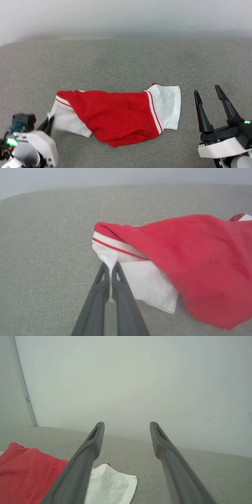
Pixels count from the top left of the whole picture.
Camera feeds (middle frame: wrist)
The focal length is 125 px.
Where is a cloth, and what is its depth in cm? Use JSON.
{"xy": [208, 265], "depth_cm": 13.8}
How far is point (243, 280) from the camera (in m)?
0.142
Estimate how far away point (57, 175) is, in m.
0.492
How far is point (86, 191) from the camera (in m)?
0.349
